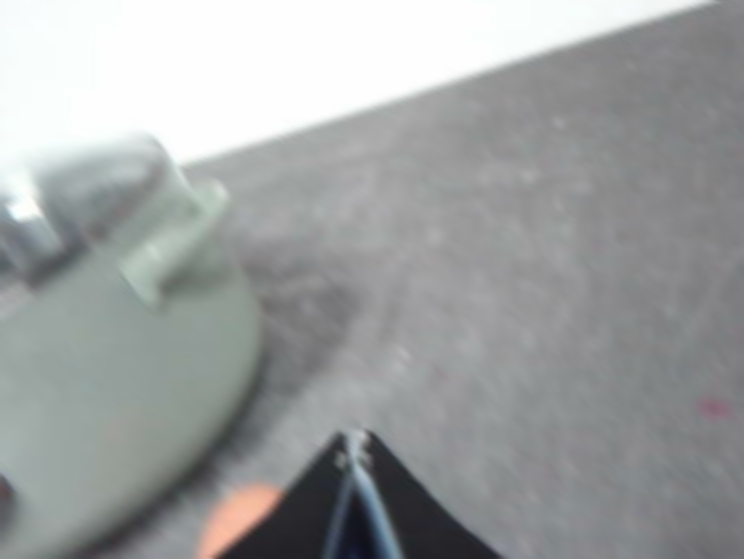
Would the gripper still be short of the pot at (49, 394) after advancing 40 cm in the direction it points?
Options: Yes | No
No
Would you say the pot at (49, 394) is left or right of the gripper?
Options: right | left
left
